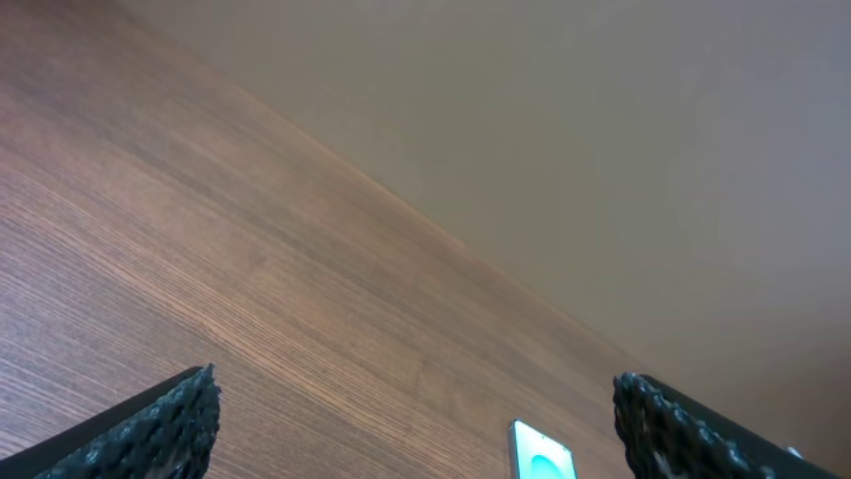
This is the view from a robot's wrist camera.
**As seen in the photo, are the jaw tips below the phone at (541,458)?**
no

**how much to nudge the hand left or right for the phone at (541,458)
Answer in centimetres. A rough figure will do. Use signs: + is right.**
10

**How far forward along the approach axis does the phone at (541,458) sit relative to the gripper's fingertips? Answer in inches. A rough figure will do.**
7

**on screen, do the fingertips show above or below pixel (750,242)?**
below

